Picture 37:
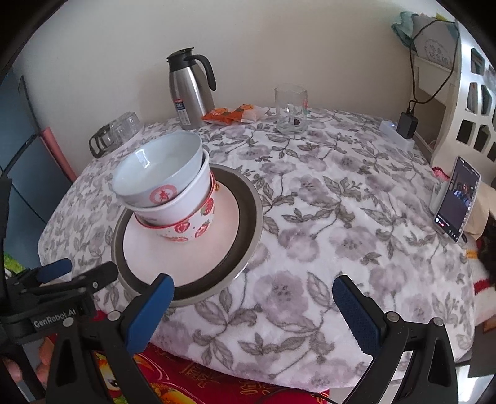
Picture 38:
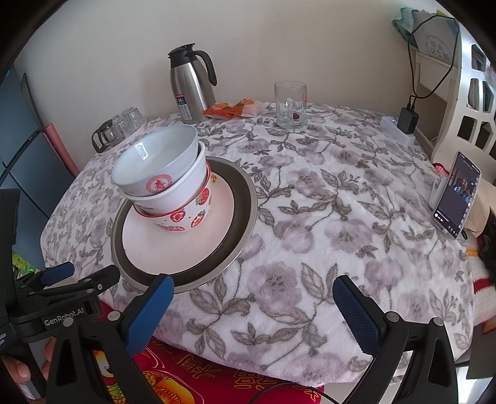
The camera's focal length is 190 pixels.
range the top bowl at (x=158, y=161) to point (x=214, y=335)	23.1 centimeters
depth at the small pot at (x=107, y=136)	59.2 centimeters
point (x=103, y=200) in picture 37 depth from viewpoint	41.3 centimeters
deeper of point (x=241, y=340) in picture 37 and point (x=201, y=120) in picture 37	Point (x=201, y=120) in picture 37
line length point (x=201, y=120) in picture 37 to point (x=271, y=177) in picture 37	35.2 centimeters
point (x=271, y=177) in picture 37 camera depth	35.7 centimeters
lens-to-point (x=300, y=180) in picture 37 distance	34.0 centimeters
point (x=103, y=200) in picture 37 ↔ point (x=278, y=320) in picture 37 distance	51.8 centimeters
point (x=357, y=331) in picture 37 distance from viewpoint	7.1 centimeters
